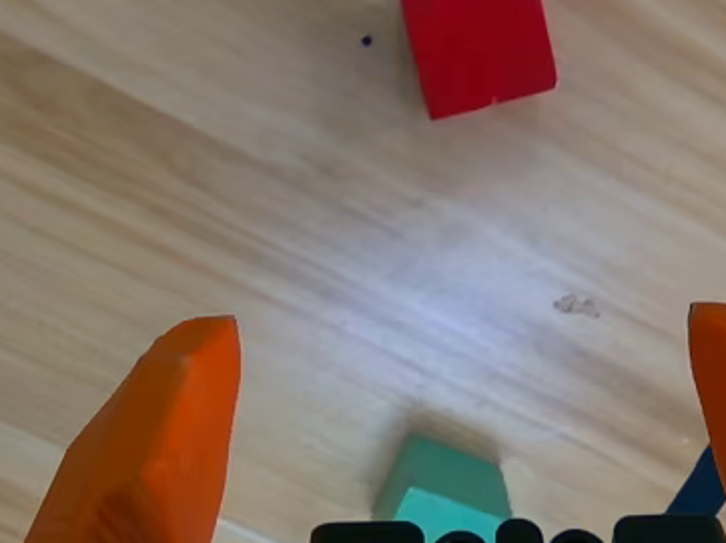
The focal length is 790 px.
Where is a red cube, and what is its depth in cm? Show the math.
Location: (474, 19)
Edges: (414, 52), (545, 19)
Apparent size = sqrt((545 - 414)**2 + (52 - 19)**2) = 135 px
True size ~ 3.9 cm
Distance = focal length * true size / apparent size = 790 * 3.9 / 135 = 22.8 cm
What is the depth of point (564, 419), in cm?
31.0
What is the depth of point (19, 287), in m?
0.293
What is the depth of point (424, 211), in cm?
28.6
